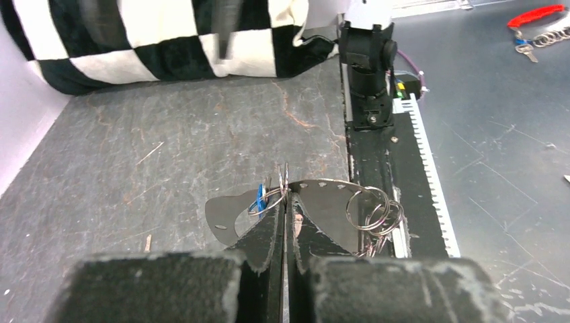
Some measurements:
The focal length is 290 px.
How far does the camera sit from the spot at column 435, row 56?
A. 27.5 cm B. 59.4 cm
B.

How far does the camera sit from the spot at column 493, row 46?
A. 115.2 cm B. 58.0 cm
B.

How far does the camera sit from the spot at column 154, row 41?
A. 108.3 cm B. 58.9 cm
B.

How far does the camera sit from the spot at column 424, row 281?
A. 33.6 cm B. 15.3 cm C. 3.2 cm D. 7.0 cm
C.

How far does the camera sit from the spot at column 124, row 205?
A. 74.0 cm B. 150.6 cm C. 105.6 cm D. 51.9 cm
D.

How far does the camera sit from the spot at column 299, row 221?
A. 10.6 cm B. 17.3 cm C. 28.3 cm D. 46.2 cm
A.

